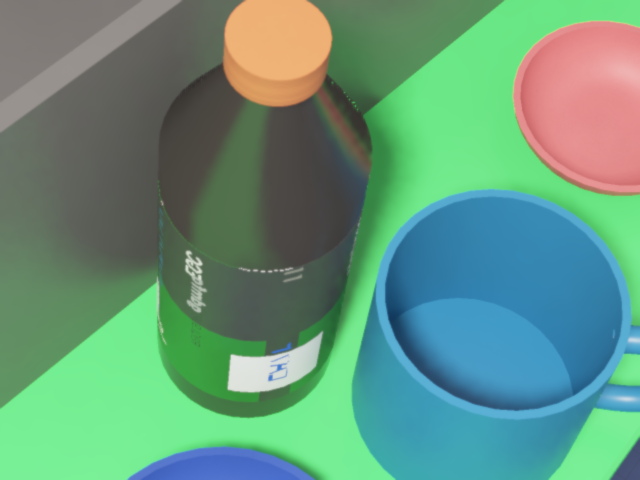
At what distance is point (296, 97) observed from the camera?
0.485 metres

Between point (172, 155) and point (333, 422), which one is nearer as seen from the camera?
point (172, 155)

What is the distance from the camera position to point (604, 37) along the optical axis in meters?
0.713

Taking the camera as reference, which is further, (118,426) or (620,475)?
(620,475)

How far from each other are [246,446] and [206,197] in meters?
0.145

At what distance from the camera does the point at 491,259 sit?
2.082 ft

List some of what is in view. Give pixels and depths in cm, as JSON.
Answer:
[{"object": "bottle", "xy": [258, 214], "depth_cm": 51.2}]

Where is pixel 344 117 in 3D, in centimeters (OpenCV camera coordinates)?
(0.7, -3.7, 51.7)

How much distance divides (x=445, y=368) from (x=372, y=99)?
0.121m

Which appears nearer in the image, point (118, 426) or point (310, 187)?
point (310, 187)

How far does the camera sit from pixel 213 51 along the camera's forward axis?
0.556 m

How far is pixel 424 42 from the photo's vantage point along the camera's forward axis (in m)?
0.700

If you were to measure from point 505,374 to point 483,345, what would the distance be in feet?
0.047

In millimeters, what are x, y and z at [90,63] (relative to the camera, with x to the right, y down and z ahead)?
(-67, -52, 501)

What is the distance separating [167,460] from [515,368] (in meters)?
0.141

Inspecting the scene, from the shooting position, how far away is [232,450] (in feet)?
1.970

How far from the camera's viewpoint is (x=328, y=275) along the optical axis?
55.5 centimetres

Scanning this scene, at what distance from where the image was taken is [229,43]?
1.574ft
